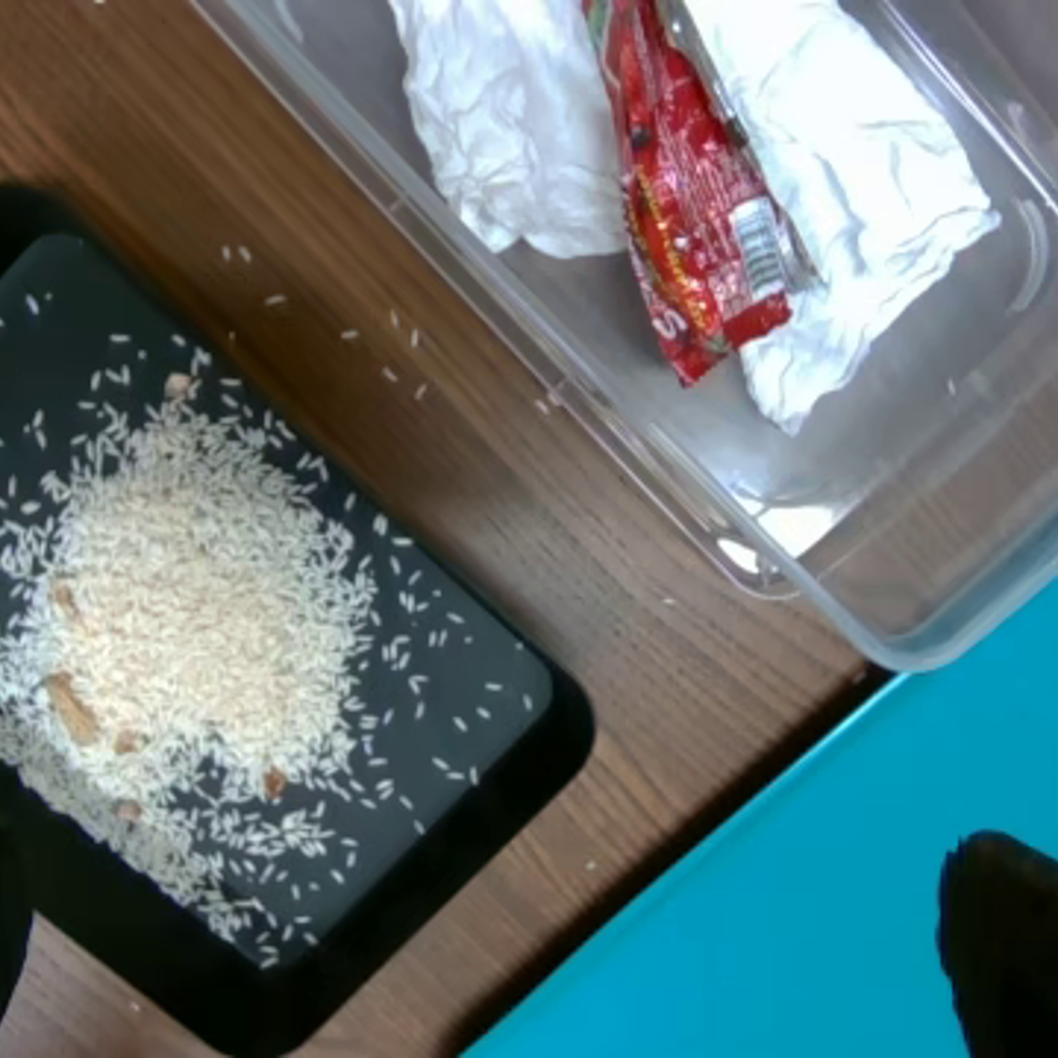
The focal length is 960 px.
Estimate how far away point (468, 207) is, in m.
0.316
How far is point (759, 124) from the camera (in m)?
0.304
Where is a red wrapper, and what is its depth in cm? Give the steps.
Pixel: (712, 251)
Edges: (626, 196), (749, 155)
Apparent size = √((749 − 626)² + (196 − 155)²) = 130 px
True size ≈ 4.2 cm
Distance = focal length × true size / apparent size = 960 × 4.2 / 130 = 31.0 cm
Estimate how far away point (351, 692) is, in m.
0.358
